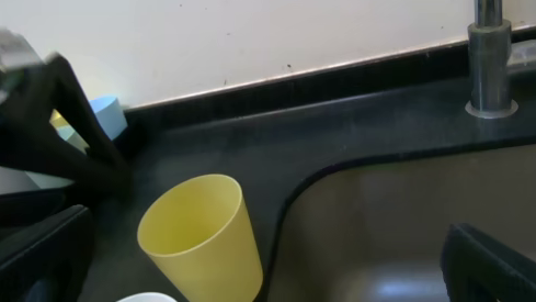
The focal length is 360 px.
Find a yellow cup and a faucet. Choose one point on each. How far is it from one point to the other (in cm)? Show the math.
Yellow cup: pixel (198, 230), depth ≈ 28.6 cm
Faucet: pixel (488, 17), depth ≈ 34.6 cm
Difference across the image ≈ 32.7 cm
Depth difference = 34.6 - 28.6 = 6.0 cm
Straight-line distance = √(difference across the image² + depth difference²) = √(32.7² + 6.0²) = 33.2 cm
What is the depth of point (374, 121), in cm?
43.4
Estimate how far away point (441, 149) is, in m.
0.36
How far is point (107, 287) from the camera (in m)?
0.33
